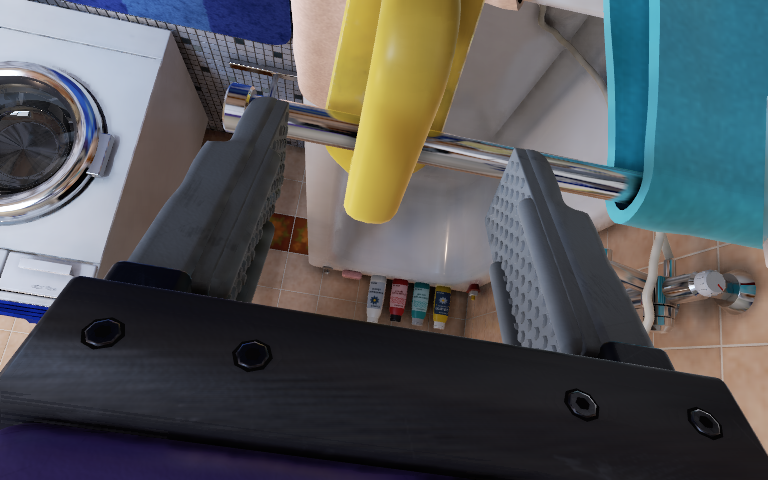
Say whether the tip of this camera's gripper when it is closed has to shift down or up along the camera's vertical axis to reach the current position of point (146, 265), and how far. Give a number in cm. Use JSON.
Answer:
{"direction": "down", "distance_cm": 2.7}

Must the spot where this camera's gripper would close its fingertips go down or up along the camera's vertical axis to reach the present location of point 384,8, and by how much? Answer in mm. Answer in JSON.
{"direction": "up", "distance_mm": 50}

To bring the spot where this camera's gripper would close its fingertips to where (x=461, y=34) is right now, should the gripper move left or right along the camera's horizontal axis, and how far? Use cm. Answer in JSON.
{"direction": "right", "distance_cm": 2.7}

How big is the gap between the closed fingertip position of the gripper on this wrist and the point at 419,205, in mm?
1812

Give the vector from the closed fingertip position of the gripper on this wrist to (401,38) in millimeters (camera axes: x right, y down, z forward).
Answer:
(2, -39, 2)

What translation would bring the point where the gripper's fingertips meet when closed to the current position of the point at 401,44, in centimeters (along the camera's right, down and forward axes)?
(0.2, -3.8, 0.2)

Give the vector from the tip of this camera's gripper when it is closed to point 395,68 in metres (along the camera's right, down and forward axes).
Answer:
(0.000, -0.031, 0.005)

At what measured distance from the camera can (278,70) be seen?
62.35 inches

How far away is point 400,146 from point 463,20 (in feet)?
0.179

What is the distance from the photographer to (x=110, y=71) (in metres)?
1.394

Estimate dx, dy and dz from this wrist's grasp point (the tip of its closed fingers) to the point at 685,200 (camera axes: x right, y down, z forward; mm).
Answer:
(131, 5, 68)

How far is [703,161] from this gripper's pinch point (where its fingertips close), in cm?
16.1

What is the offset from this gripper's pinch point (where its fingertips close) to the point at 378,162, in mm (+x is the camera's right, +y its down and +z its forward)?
(-5, -8, 45)

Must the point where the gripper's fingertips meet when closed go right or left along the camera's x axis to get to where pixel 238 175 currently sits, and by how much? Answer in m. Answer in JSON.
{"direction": "left", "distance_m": 0.034}

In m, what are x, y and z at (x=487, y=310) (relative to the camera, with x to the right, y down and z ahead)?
(0.378, 0.258, 1.811)

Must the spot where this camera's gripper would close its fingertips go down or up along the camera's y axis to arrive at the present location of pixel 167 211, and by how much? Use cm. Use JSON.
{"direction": "down", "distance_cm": 1.8}

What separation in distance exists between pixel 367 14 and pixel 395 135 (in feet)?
0.170

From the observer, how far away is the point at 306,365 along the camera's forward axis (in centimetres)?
6.2

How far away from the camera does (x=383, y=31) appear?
6.11 inches

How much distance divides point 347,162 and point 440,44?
5.27 inches
